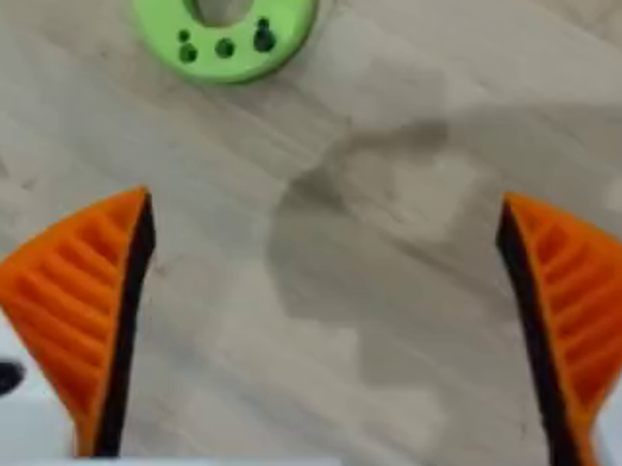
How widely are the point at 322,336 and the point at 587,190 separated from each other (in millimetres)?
151

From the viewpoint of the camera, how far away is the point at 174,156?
0.371 m

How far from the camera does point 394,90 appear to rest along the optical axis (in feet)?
1.150

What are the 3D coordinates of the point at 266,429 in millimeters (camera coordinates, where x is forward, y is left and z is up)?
(383, 24, -103)

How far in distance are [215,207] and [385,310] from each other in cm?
10.2

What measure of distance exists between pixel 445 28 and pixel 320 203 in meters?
0.107

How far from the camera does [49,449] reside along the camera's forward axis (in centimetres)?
10.9

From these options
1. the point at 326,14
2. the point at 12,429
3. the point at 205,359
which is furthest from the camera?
the point at 205,359

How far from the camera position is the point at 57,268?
0.150 metres

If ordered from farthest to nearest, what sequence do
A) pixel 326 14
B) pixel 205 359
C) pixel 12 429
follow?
1. pixel 205 359
2. pixel 326 14
3. pixel 12 429

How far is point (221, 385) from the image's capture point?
383mm

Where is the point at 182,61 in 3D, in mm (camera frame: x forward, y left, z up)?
(344, 63, 84)

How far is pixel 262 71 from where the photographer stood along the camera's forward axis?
13.65 inches

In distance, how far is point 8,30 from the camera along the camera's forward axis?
0.375 meters

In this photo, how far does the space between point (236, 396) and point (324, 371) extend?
4.9 cm

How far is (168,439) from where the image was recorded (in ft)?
1.284

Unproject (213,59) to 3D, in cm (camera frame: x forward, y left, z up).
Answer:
(34.0, 4.7, 8.4)

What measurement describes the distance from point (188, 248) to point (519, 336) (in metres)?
0.174

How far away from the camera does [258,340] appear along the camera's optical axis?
37.7 centimetres

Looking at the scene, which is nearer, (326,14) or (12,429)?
(12,429)

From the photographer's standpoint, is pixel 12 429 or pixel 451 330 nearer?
pixel 12 429

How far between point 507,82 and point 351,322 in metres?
0.143
